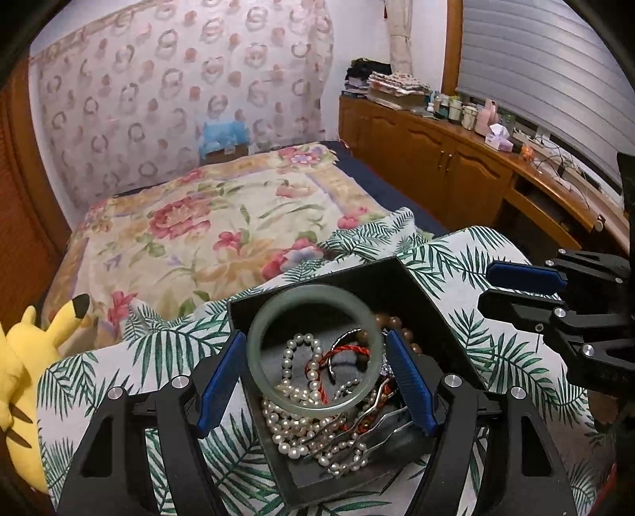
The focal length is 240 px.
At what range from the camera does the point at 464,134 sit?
38.78 inches

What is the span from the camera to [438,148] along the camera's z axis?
3.653 ft

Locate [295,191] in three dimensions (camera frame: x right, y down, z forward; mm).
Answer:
(-83, -305, 908)

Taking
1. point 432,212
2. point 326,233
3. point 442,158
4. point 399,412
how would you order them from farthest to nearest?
point 432,212 → point 442,158 → point 326,233 → point 399,412

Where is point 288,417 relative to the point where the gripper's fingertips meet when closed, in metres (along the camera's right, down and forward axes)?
(-0.018, 0.057, 0.002)

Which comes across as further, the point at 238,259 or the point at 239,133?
the point at 239,133

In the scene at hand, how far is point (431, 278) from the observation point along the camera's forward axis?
0.24 meters

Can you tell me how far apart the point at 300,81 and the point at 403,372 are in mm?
2017

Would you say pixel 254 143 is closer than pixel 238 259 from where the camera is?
No

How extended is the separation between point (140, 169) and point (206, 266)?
145.5cm

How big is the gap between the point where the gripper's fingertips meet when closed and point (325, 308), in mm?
53

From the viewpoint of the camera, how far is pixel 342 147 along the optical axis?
1.23m

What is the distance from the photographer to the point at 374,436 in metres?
0.14

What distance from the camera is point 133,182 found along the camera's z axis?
138.0cm

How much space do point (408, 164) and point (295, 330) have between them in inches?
59.50

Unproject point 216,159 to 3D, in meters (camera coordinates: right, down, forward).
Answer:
(-0.691, -0.758, 1.443)

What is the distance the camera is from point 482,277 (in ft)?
0.80

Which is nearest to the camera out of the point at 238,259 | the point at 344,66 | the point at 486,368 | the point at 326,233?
the point at 486,368

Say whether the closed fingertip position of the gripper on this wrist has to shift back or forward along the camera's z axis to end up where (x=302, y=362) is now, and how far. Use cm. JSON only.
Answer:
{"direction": "forward", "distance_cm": 4.5}

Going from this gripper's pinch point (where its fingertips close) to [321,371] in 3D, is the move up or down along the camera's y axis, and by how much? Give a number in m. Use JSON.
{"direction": "down", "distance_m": 0.041}

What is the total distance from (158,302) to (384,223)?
0.70 meters

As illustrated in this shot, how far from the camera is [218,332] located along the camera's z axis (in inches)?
7.64

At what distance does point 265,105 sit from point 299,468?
1982mm

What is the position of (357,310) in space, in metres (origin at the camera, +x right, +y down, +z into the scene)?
(0.022, 0.023, 0.135)

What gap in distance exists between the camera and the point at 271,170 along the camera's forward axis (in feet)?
3.42

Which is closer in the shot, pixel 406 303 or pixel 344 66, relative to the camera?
pixel 406 303

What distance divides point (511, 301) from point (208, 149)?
1863 mm
